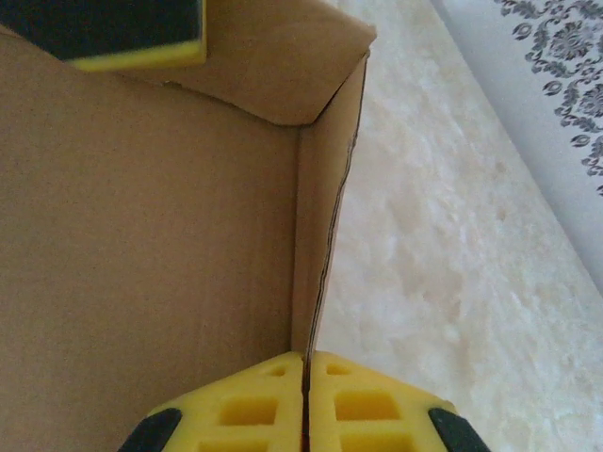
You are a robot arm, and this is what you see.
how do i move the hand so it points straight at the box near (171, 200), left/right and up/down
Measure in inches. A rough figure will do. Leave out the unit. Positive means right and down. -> [-2, -1]
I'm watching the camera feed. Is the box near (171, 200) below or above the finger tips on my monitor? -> above
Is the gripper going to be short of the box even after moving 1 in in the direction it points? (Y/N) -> Y
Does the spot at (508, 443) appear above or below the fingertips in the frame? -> below
